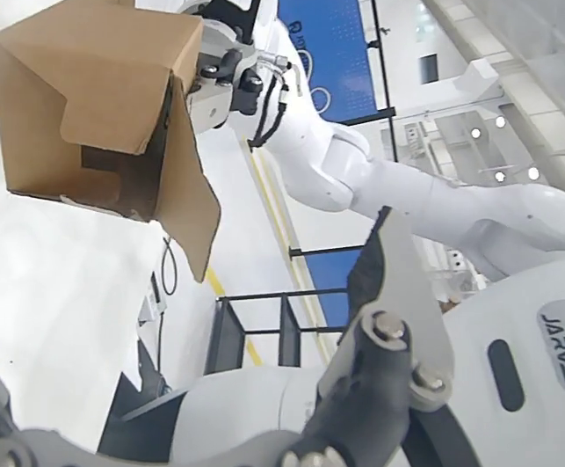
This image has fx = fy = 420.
<question>Range to the carton at column 84, row 97? A rough figure will do. Don't use digits.</question>
<answer>One hundred fifty-one millimetres</answer>
<question>Work out how far the spot at column 250, row 161 is from the carton at column 84, row 97. A rough figure will do. Don't use digits.</question>
<answer>Three thousand four hundred seven millimetres</answer>
<question>What's the distance from my viewpoint to the spot at column 386, row 181? A rough figure will do. Don't use digits.</question>
<answer>Six hundred four millimetres</answer>
<question>depth from camera for the spot at column 135, row 290
A rough figure will do. Don't use digits.</question>
<answer>Five hundred sixty-one millimetres</answer>
<question>depth from camera for the spot at column 438, row 438
A rough figure will do. Don't use digits.</question>
<answer>Eighty-nine millimetres</answer>
<question>Tell me the distance from the camera to the spot at column 323, row 193. A rough figure will do. Don't use digits.</question>
<answer>Five hundred seventy-six millimetres</answer>
